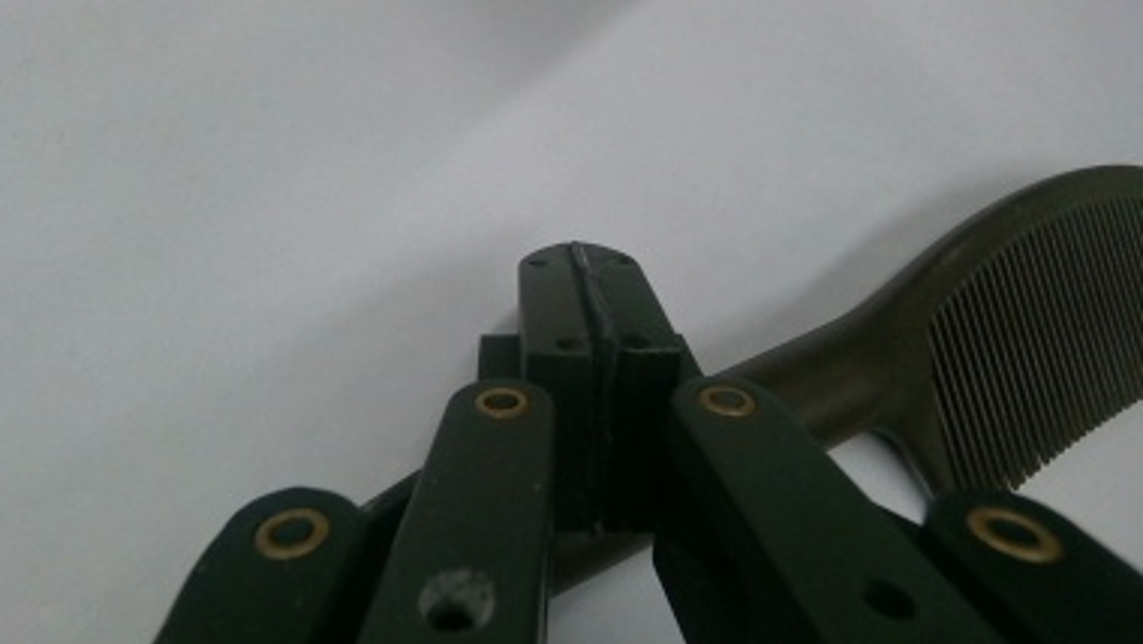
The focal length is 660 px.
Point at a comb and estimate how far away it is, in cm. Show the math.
Location: (982, 362)
Edges: (925, 254), (1052, 455)
Span in the image = √((1052 - 925)² + (455 - 254)²) = 238 px
Actual span ≈ 4.3 cm
Distance = focal length · actual span / span in the image = 660 · 4.3 / 238 = 11.9 cm
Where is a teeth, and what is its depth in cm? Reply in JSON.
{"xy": [1039, 323], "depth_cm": 12.7}
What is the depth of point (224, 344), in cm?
10.0
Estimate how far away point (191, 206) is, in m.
0.10
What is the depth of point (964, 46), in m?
0.17
